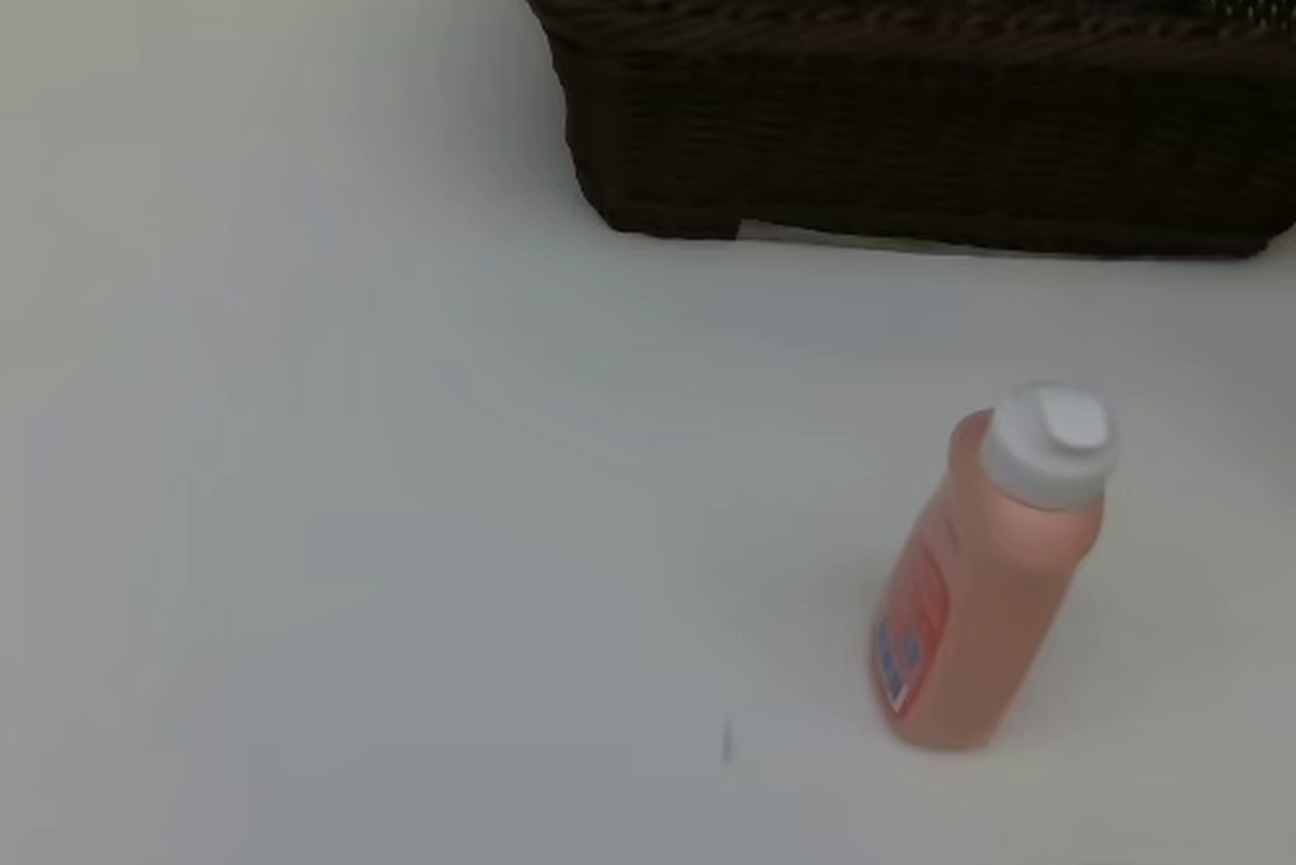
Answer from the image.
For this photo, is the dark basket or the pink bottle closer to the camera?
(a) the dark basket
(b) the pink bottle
b
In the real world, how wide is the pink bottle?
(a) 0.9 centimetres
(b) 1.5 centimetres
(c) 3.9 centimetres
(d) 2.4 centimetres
c
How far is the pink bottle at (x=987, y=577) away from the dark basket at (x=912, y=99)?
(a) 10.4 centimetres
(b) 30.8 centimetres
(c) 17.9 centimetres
c
